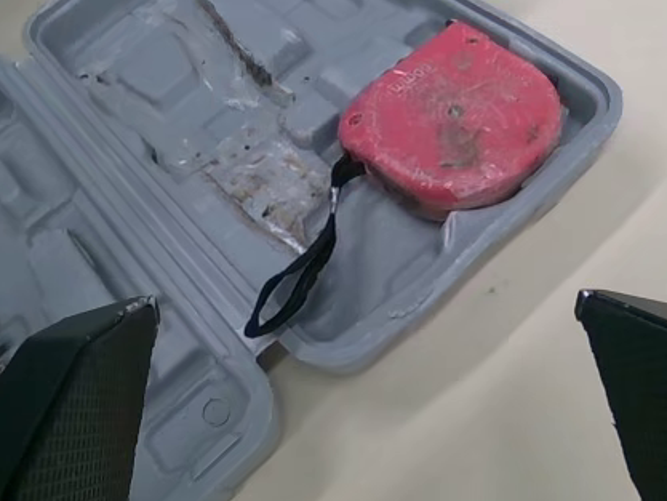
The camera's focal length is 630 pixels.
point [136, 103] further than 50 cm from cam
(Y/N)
N.

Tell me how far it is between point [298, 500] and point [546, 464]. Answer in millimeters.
The straight-line distance between point [298, 500] and point [546, 464] is 65 mm.

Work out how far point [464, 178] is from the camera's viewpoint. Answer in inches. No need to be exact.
The camera is separated from point [464, 178] by 7 in.

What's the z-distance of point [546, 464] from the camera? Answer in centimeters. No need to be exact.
The estimated depth of point [546, 464] from the camera is 16 cm.

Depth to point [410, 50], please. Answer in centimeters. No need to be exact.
In camera coordinates, point [410, 50] has a depth of 21 cm.

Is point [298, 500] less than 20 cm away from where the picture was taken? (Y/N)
Y.

